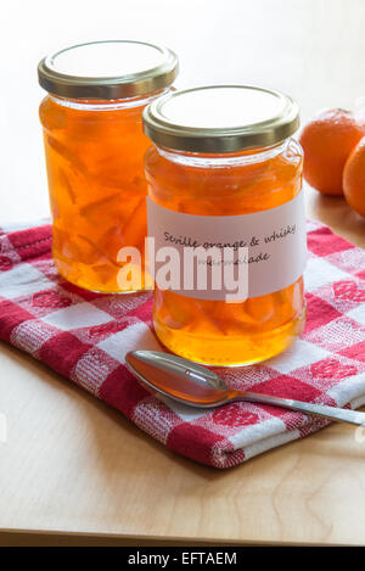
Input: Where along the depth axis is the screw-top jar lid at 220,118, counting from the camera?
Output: Depth: 21.8 inches.
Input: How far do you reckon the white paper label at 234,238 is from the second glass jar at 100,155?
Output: ~3.8 inches
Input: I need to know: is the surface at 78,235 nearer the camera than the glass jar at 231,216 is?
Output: no
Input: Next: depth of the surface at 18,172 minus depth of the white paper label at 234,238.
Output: My estimate is 10.8 inches.
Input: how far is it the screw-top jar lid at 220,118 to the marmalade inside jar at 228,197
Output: The distance is about 1.4 inches.
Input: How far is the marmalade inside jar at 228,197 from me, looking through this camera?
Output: I'd estimate 21.8 inches.
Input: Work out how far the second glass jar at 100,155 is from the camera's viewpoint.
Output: Roughly 24.4 inches from the viewpoint.
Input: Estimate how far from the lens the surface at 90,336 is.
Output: Around 24.5 inches.
